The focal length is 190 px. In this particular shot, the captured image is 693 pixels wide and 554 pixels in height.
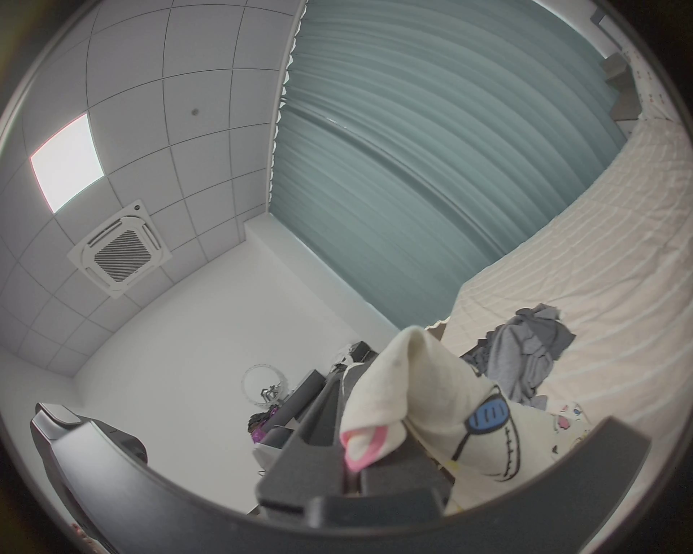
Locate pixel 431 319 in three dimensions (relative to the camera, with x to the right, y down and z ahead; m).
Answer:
(0.974, 0.477, 1.983)

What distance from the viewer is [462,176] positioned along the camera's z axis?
1.049m

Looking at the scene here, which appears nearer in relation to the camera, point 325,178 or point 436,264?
point 436,264

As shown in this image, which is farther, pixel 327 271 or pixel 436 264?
pixel 327 271

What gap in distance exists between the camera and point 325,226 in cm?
217.8

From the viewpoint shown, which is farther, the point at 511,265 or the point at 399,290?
the point at 399,290

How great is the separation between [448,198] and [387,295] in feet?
4.277

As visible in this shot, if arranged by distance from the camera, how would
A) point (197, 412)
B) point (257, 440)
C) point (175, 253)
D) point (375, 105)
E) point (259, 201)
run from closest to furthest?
point (375, 105), point (257, 440), point (197, 412), point (175, 253), point (259, 201)

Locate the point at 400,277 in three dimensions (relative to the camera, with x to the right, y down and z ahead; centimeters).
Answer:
(58.1, 0.6, 192.7)

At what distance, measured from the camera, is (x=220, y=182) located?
1.737 m

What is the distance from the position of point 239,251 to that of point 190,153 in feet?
5.440

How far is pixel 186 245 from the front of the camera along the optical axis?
1.908 m

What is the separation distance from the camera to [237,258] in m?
2.613

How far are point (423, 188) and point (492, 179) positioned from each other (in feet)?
1.643

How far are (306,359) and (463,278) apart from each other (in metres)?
1.983

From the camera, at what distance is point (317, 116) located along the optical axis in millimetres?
1381

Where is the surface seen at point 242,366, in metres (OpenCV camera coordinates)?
(-1.238, 1.072, 1.929)

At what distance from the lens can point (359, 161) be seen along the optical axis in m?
1.449

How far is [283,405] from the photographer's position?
161.4cm

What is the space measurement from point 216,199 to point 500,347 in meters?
2.702

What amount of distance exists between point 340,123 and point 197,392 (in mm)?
3155

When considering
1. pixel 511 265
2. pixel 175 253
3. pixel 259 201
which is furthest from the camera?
pixel 259 201

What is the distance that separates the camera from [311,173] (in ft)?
6.048
